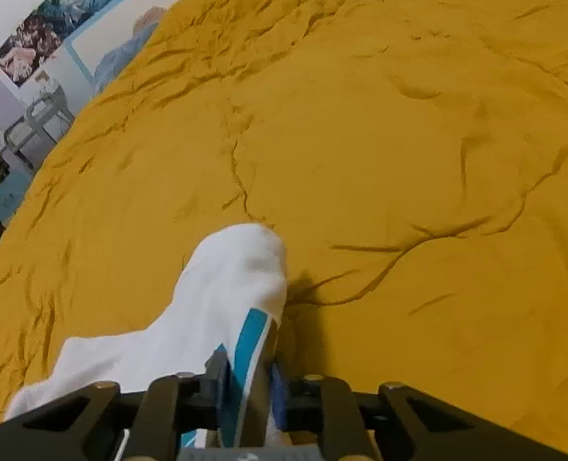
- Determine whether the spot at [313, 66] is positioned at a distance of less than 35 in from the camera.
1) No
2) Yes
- 2
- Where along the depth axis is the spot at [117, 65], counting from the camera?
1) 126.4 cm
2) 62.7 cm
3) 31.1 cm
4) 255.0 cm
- 1
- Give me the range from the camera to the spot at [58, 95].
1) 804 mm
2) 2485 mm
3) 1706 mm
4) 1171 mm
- 3
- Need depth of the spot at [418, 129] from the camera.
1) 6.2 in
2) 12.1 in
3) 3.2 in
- 2
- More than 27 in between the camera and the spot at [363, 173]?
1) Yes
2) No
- 2
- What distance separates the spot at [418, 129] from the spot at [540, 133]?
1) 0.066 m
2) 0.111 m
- 2
